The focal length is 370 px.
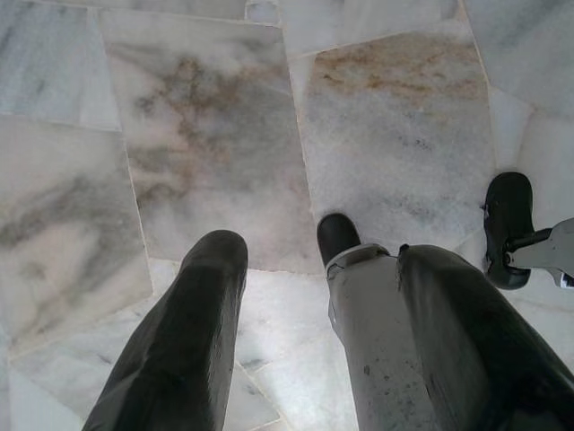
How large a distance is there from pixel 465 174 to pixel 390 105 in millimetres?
178

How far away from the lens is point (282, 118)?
0.644 meters

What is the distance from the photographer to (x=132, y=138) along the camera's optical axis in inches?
25.55

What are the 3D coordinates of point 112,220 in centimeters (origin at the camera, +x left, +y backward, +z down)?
(33.1, -66.2, 0.5)

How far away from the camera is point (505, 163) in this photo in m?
0.626

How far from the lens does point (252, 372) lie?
2.255 feet

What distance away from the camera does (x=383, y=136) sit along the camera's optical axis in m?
0.640

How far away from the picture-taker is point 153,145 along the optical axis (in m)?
0.653

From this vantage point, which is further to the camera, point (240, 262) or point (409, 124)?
point (409, 124)

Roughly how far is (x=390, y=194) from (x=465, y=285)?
58.4 centimetres

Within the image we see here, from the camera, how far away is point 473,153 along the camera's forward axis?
2.071 feet

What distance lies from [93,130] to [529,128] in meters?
0.754

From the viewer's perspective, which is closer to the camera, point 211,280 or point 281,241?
point 211,280

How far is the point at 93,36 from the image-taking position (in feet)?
2.060

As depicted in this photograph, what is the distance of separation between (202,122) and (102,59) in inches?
7.95

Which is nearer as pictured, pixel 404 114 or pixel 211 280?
pixel 211 280

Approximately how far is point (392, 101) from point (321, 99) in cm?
12.4

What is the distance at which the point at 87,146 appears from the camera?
649 millimetres

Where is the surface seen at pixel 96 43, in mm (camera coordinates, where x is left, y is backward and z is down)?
(345, -629, -305)

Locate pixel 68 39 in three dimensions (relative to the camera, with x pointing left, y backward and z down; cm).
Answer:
(39.6, -63.3, -31.5)

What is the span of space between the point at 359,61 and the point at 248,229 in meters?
0.354
